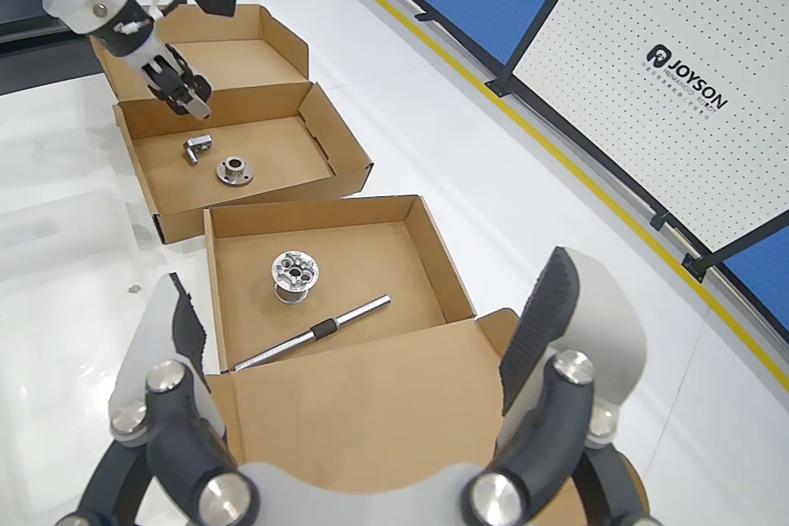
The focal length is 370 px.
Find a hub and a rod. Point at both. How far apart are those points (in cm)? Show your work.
Hub: pixel (291, 276), depth ≈ 45.3 cm
Rod: pixel (316, 329), depth ≈ 45.3 cm
Offset across the image ≈ 7.2 cm
Depth offset = 45.3 - 45.3 = 0.0 cm
Distance = √(offset across the image² + depth offset²) = √(7.2² + 0.0²) = 7.2 cm
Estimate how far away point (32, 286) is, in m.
0.400
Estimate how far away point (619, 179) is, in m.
1.708
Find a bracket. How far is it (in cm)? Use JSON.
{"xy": [194, 147], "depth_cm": 54.8}
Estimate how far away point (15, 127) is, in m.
0.494
